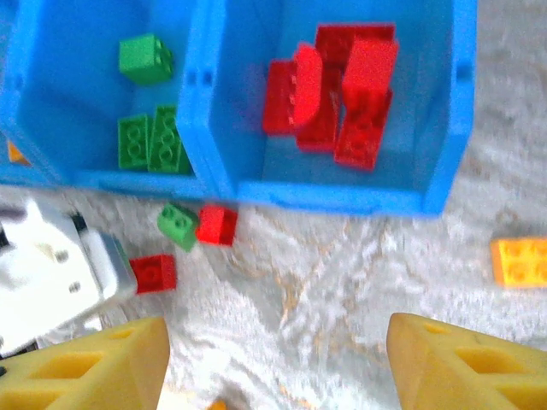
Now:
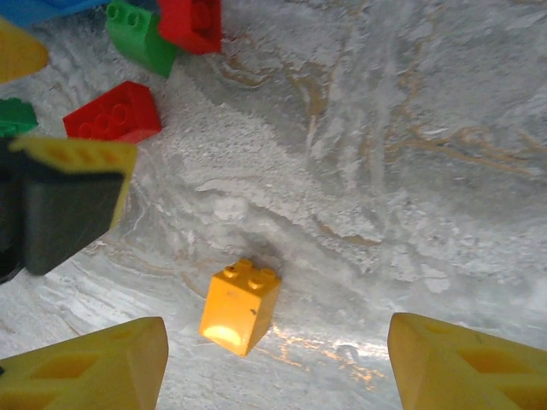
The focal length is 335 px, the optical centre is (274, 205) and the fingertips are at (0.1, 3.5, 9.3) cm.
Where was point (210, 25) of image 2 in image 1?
[228, 230]
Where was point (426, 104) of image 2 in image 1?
[358, 321]
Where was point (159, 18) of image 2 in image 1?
[197, 225]
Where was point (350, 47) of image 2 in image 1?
[317, 272]
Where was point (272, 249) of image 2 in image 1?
[242, 397]
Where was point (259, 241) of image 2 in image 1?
[234, 388]
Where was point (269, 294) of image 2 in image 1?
out of view
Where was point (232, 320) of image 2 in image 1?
out of view
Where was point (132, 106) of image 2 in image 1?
[162, 273]
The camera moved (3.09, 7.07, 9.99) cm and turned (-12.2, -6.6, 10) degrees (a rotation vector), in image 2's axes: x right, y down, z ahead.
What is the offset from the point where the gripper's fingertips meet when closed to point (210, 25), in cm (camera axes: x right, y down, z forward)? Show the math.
Same point in image 1: (228, 230)
Lens distortion: small
With the camera's turn undone = (228, 230) rotated by (12.2, 6.6, -10) degrees = (265, 163)
Shift in y = 163 - 25 = 138 px
Pixels from centre = 163 - 205 = -42 px
Depth = (focal length * move down - pixels from centre * move ahead) / shift = (335 * 7.07 - (-42) * 9.99) / 138 = (2368.45 - (-419.58)) / 138 = 2788.03 / 138 = 20.2 cm
Right of the camera: about -3.9 cm
Down from the camera: about -11.0 cm
Offset = (right, down, depth) - fingertips = (-3.9, -11.0, 20.2) - (0.1, 3.5, 9.3) = (-4.0, -14.5, 10.9) cm
Is that point where the fingertips would close? no
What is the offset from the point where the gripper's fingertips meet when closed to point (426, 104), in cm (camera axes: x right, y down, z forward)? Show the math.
Same point in image 1: (358, 321)
Lens distortion: small
With the camera's turn undone = (358, 321) rotated by (12.2, 6.6, -10) degrees = (408, 229)
Shift in y = 229 - 104 = 125 px
Pixels from centre = 229 - 205 = 24 px
Depth = (focal length * move down - pixels from centre * move ahead) / shift = (335 * 7.07 - 24 * 9.99) / 125 = (2368.45 - 239.76) / 125 = 2128.69 / 125 = 17.0 cm
Right of the camera = (x - centre x) * depth / focal length = (426 - 274) * 17.0 / 335 = 7.7 cm
Down from the camera = (y - centre y) * depth / focal length = (104 - 205) * 17.0 / 335 = -5.1 cm
Offset = (right, down, depth) - fingertips = (7.7, -5.1, 17.0) - (0.1, 3.5, 9.3) = (7.6, -8.6, 7.7) cm
Is that point where the fingertips would close? no
